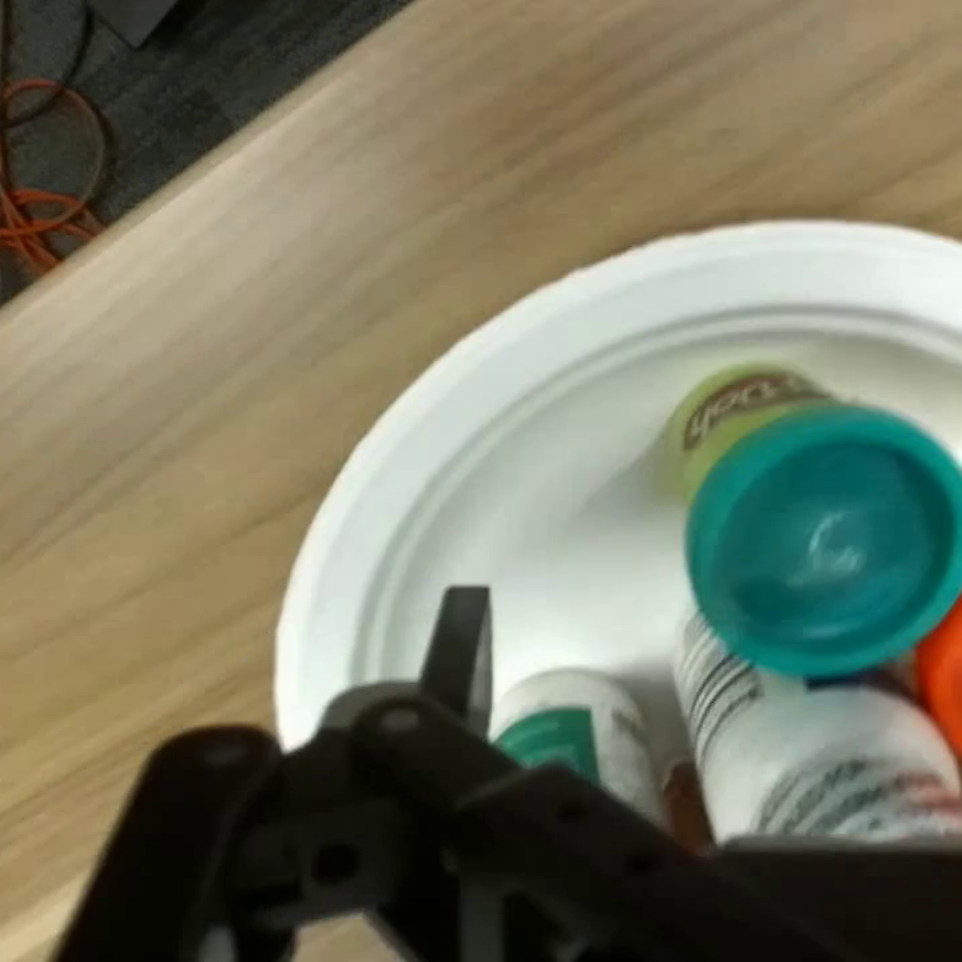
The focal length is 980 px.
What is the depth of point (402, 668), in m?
0.231
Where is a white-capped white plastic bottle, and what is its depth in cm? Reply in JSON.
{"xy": [826, 759], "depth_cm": 16.4}
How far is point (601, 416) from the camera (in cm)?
21.2
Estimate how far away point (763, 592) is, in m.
0.173
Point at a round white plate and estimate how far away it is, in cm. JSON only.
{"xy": [493, 492], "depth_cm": 21.7}
